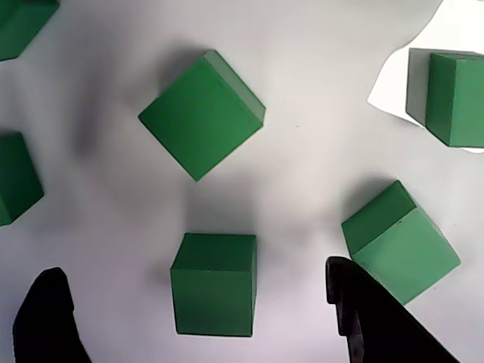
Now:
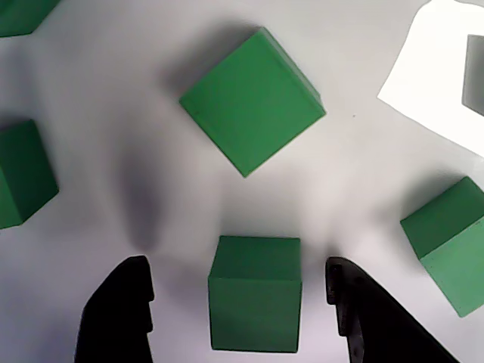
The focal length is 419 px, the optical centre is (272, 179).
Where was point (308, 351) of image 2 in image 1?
[269, 339]
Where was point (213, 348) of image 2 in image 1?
[178, 332]
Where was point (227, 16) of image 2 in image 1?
[181, 40]
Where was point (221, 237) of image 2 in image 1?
[185, 234]
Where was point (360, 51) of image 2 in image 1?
[299, 67]
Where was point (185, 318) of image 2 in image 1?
[156, 307]
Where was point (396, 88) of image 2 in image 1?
[334, 99]
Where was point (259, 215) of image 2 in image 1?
[215, 215]
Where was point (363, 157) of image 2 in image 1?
[305, 162]
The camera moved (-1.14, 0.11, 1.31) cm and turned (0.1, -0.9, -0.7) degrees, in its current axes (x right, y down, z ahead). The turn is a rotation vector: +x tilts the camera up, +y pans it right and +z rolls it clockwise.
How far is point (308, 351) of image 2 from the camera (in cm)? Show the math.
Match in image 1: (269, 339)
Lens distortion: too large to triangulate
Depth by eye ≈ 12.2 cm
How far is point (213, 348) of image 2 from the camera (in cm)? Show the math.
Match in image 1: (178, 332)
Lens distortion: too large to triangulate
Depth by eye ≈ 9.7 cm
